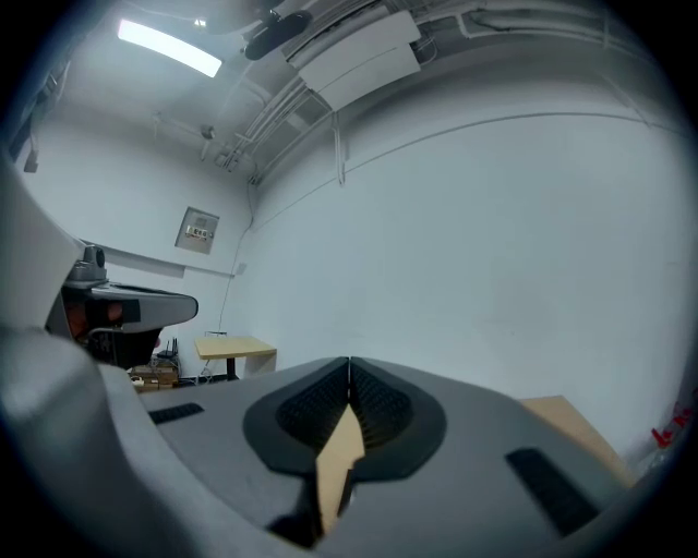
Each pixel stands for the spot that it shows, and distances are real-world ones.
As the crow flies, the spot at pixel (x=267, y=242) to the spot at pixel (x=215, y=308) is 104cm.
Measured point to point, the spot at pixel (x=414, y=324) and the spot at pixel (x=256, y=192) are 259cm apart.
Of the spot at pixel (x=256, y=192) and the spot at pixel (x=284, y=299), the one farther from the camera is the spot at pixel (x=256, y=192).
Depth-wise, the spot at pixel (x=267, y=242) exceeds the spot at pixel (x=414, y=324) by 92cm.
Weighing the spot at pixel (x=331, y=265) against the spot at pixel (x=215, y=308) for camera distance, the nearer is the spot at pixel (x=331, y=265).
